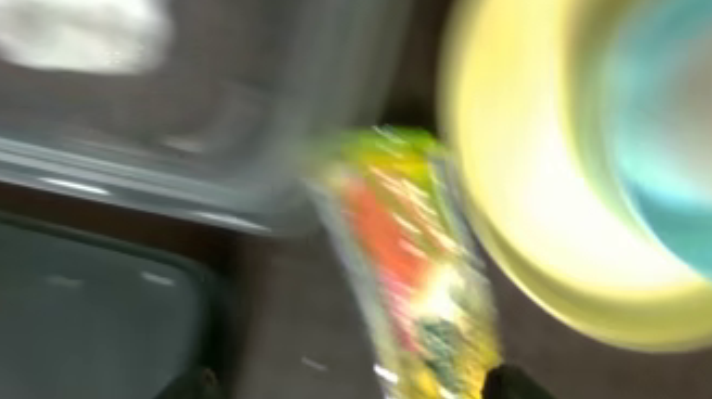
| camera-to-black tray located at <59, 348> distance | 24.8 centimeters |
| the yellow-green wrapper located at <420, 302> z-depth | 27.7 centimeters |
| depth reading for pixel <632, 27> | 25.0 centimeters |
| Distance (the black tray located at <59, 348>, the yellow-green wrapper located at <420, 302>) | 13.2 centimeters |
